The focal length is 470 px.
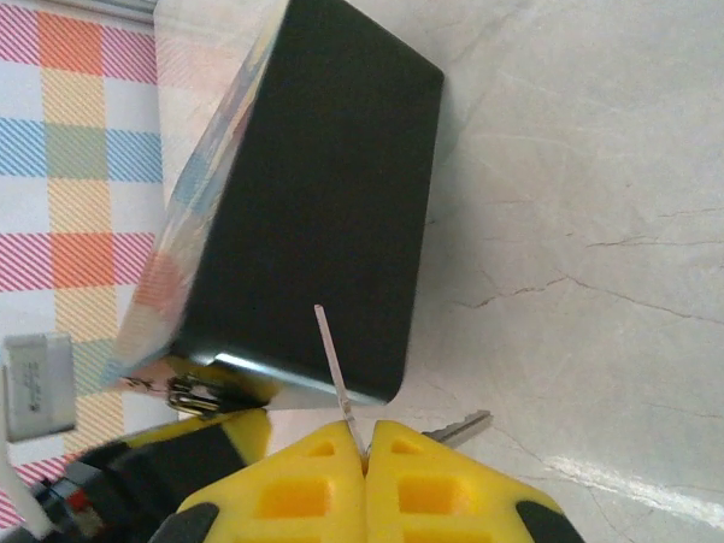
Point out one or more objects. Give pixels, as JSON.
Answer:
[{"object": "key", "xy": [461, 429]}]

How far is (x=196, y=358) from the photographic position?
13.8 centimetres

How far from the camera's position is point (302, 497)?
0.07 metres

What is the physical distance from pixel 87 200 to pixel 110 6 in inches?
12.68

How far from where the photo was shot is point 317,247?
164 millimetres

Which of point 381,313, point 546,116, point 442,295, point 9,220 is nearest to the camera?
point 381,313

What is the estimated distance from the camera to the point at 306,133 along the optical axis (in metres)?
0.17

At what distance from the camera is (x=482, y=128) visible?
0.746 feet

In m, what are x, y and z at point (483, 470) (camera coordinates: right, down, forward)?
(0.018, 0.030, 0.071)

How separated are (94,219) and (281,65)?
71.6cm

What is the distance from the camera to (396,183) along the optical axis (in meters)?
0.20

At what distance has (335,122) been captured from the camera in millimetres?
185

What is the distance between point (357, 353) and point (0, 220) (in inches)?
29.84

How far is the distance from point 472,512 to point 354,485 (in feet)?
0.06

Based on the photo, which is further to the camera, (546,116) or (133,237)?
(133,237)

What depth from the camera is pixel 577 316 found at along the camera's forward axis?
19.3cm

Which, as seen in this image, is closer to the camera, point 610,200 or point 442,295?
point 610,200

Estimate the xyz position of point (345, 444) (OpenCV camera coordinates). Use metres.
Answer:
(-0.003, 0.030, 0.081)
